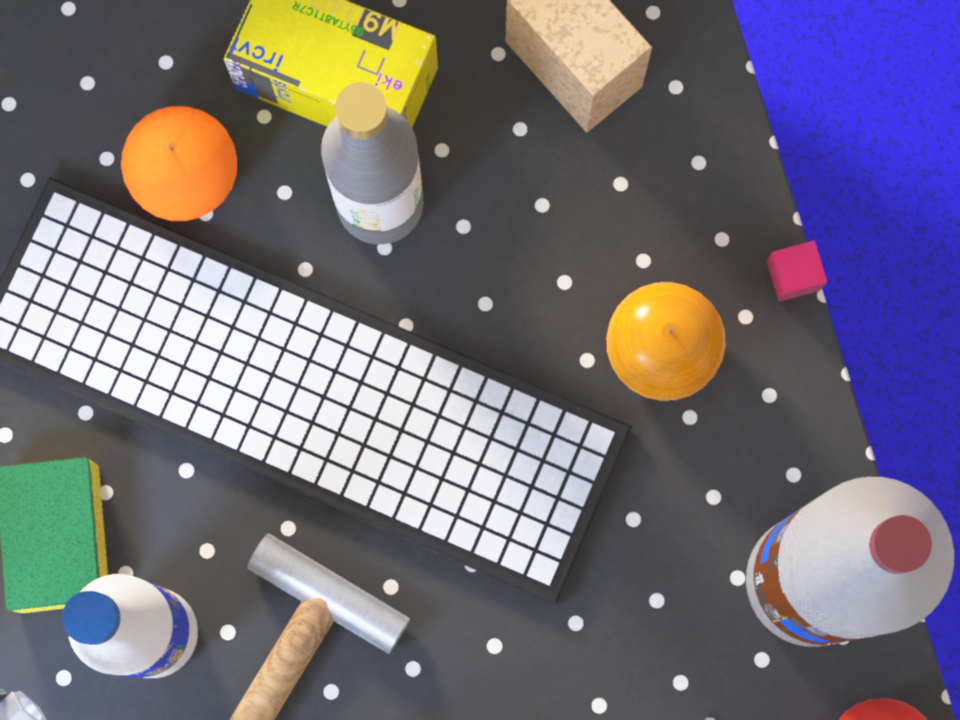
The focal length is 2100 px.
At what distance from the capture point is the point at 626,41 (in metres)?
1.375

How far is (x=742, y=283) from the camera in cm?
144.0

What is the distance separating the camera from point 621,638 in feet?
4.594

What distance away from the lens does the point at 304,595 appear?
1383mm

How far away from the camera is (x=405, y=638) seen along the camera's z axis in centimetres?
140.0

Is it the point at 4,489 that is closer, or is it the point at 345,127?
the point at 345,127

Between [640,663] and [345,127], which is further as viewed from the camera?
[640,663]

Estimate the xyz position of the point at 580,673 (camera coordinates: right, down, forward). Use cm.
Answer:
(6.7, 20.8, 139.6)

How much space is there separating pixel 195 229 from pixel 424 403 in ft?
0.663

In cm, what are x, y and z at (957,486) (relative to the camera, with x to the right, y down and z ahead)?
(47.2, 12.5, 207.4)

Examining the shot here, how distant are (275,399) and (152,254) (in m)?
0.131

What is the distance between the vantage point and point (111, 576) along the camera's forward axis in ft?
4.154

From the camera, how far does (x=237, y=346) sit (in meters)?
1.416

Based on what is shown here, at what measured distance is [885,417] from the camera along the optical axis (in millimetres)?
2085

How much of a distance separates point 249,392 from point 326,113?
0.196 m

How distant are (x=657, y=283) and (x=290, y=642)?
338 mm
